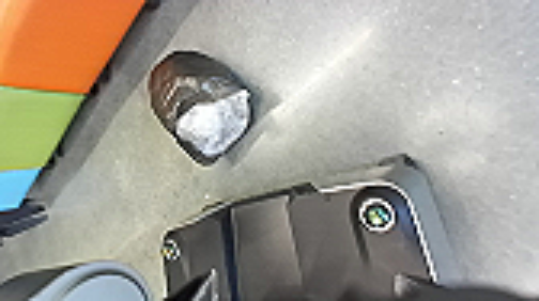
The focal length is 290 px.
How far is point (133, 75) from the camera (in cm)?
125.0
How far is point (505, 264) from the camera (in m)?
0.61
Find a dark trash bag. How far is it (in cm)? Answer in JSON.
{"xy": [200, 94], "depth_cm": 81.6}
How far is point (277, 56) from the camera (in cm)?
89.0
